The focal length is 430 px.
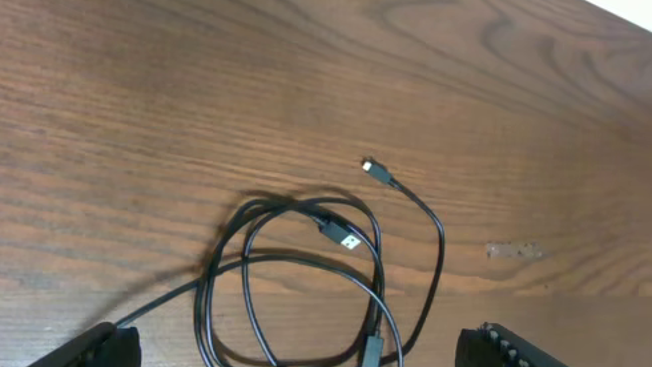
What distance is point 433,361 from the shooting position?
392 mm

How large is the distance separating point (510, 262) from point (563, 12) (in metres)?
0.30

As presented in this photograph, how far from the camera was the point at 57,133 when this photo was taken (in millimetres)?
261

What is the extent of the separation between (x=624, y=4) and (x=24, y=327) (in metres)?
0.70

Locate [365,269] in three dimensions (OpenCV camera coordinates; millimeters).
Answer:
(33, 72, 364)

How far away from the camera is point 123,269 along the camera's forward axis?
0.27 meters

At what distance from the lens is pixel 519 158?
0.47 meters

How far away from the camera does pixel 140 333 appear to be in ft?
0.91

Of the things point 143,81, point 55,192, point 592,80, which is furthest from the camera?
point 592,80

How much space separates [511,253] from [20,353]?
42.6 cm

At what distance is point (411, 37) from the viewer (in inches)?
15.95

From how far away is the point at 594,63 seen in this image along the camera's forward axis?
54.1cm

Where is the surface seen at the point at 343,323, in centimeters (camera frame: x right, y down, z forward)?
(1.4, 11.4, 35.1)

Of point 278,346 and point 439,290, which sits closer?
point 278,346

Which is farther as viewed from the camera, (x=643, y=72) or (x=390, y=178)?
(x=643, y=72)

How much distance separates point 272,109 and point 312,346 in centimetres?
18.7

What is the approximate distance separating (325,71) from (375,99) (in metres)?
0.05

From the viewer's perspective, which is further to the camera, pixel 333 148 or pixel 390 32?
pixel 390 32

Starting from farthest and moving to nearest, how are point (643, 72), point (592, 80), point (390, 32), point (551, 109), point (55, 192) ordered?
point (643, 72)
point (592, 80)
point (551, 109)
point (390, 32)
point (55, 192)

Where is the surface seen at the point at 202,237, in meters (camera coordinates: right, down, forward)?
(-0.087, 0.038, 0.301)

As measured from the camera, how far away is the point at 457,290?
0.41 metres

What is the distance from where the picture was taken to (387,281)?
374 mm

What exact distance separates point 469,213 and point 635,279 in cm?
29.4
